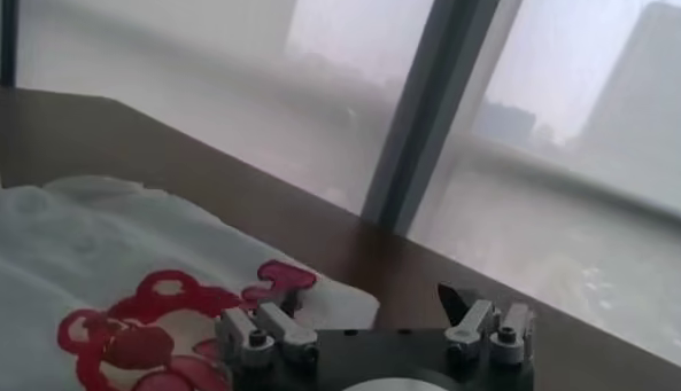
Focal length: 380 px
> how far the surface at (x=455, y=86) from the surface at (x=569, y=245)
0.322 m.
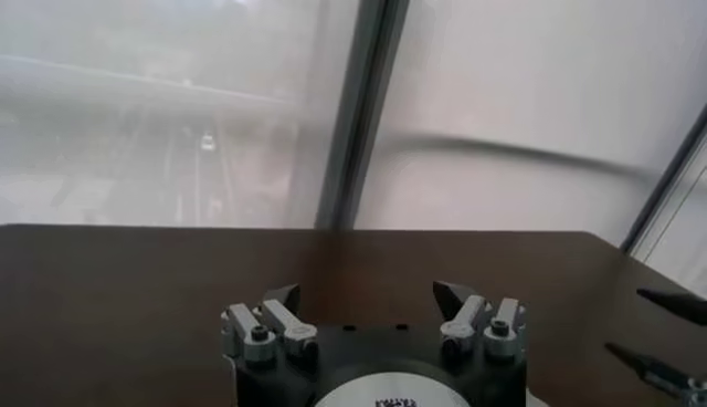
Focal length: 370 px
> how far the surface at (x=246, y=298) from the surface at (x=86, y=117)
0.394 m.
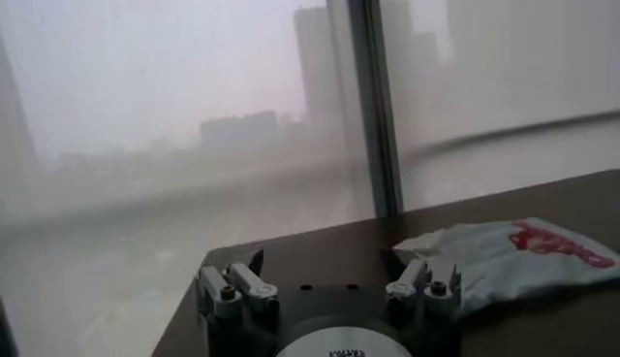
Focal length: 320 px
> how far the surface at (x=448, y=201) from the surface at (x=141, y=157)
0.642 m.
